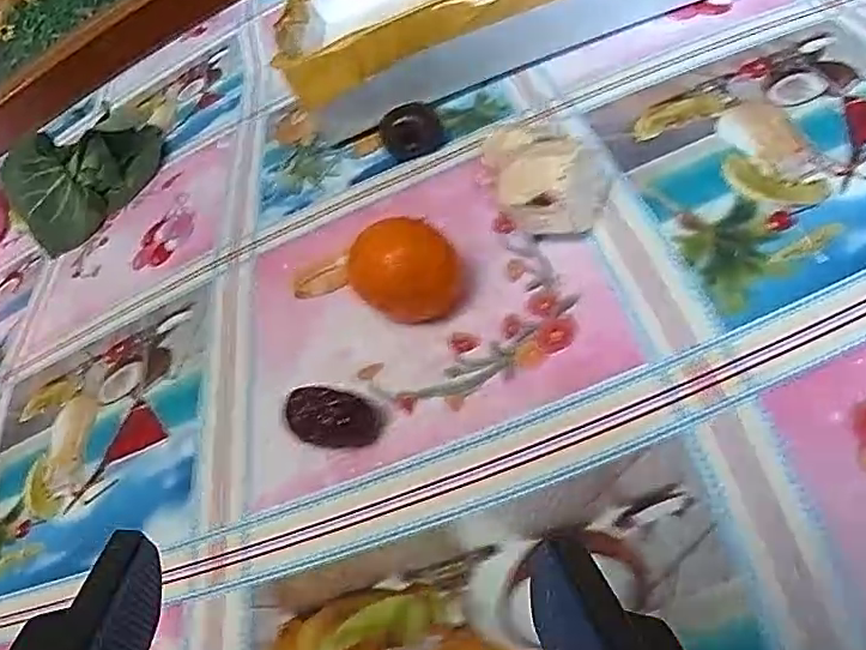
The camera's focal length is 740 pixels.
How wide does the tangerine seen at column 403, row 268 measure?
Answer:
about 3.7 cm
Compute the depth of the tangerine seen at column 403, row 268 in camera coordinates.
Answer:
about 21.7 cm
